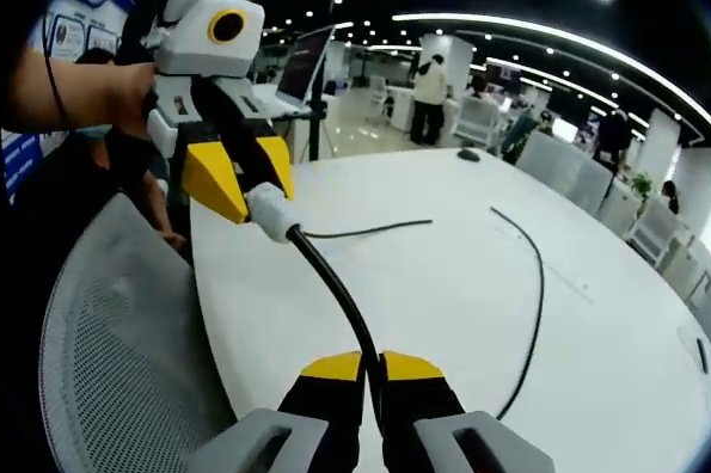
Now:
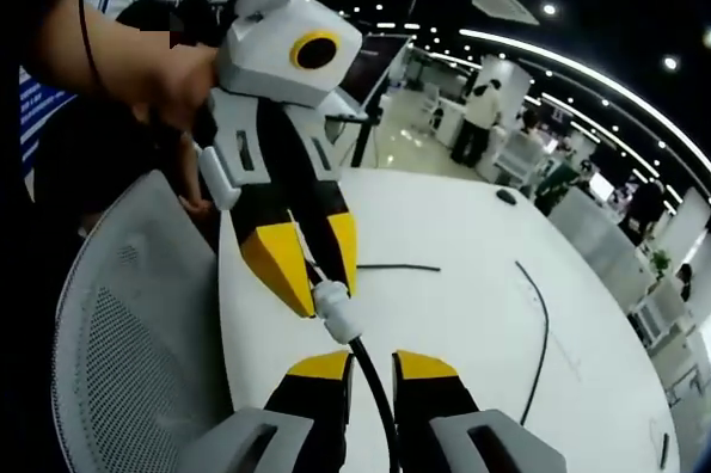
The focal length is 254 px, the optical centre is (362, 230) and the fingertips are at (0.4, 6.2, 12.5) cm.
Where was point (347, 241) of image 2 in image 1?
[278, 156]
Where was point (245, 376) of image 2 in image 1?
[237, 371]
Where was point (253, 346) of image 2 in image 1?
[239, 340]
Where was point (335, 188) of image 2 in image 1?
[263, 123]
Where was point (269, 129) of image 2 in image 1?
[201, 94]
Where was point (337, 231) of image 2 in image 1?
[267, 149]
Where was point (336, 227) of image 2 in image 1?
[266, 146]
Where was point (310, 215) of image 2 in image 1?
[240, 142]
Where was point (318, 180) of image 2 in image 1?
[246, 118]
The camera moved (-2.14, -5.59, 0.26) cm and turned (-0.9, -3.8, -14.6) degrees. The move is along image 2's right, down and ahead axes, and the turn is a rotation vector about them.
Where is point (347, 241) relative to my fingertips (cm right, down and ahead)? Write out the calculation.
Match in image 1: (278, 156)
Lens distortion: small
With the camera's turn undone = (278, 156) rotated by (0.9, 3.8, 14.6) degrees = (317, 136)
Disparity in y = 136 − 241 = -105 px
Pixels from centre = 136 − 230 = -94 px
Depth = (focal length × move down − pixels from centre × move ahead) / disparity = (254 × (-5.59) − (-94) × 0.26) / (-105) = (-1419.86 − (-24.44)) / (-105) = -1395.42 / (-105) = 13.3 cm
Right of the camera = (x − centre x) × depth / focal length = (347 − 362) × 13.3 / 254 = -0.8 cm
Down from the camera = (y − centre y) × depth / focal length = (241 − 230) × 13.3 / 254 = 0.6 cm
Offset = (right, down, depth) − fingertips = (-0.8, 0.6, 13.3) − (0.4, 6.2, 12.5) = (-1.2, -5.6, 0.8) cm
Is that point where the fingertips would close? no
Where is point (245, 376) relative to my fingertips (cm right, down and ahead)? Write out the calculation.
Match in image 1: (237, 371)
Lens distortion: too large to triangulate
Estimated depth ≈ 22.8 cm
Right of the camera ≈ -13.1 cm
Down from the camera ≈ 16.4 cm
Offset = (right, down, depth) − fingertips = (-13.1, 16.4, 22.8) − (0.4, 6.2, 12.5) = (-13.5, 10.2, 10.3) cm
Is that point where the fingertips would close? no
